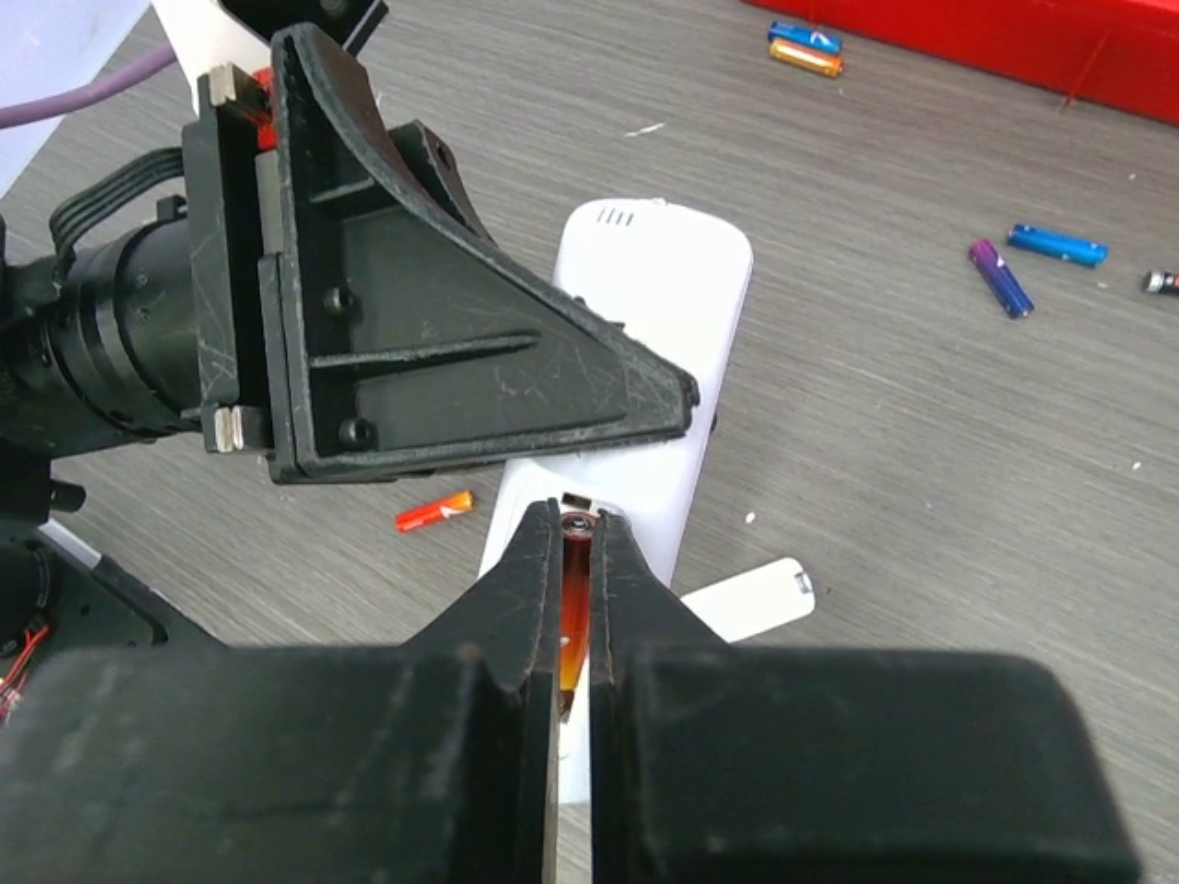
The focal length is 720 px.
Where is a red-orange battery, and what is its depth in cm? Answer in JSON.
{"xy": [455, 505], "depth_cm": 36.9}
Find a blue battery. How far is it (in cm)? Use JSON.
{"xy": [1054, 244], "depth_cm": 34.7}
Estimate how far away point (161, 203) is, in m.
0.19
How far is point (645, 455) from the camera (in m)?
0.16
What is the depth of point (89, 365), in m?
0.18
